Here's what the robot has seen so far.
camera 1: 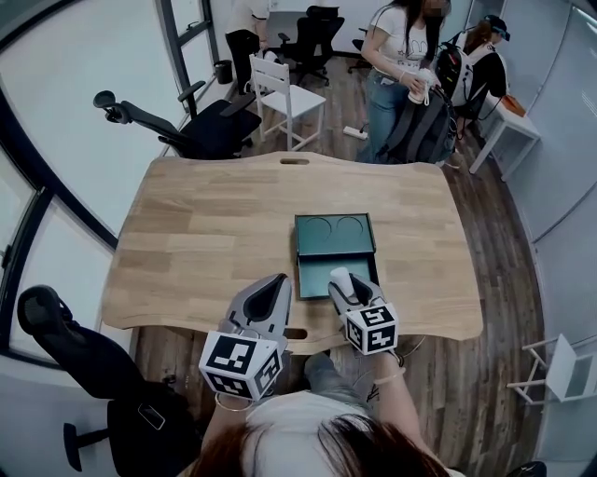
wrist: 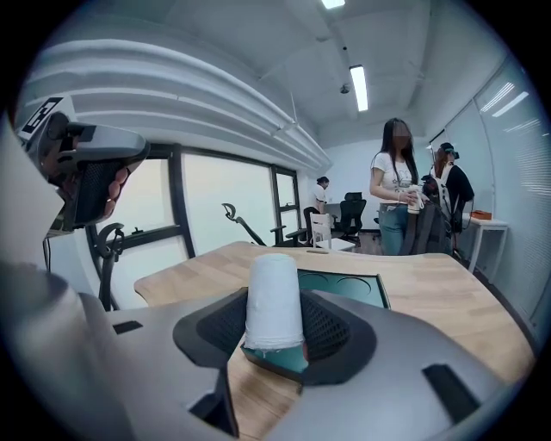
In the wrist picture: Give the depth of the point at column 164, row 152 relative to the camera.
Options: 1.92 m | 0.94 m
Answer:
0.94 m
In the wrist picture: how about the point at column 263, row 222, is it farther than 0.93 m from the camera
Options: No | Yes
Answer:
Yes
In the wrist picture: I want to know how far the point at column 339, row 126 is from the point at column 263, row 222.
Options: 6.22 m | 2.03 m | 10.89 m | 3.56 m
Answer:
3.56 m
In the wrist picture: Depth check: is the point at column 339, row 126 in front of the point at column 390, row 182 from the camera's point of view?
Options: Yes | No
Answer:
No
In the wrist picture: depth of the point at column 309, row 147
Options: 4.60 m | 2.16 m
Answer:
2.16 m
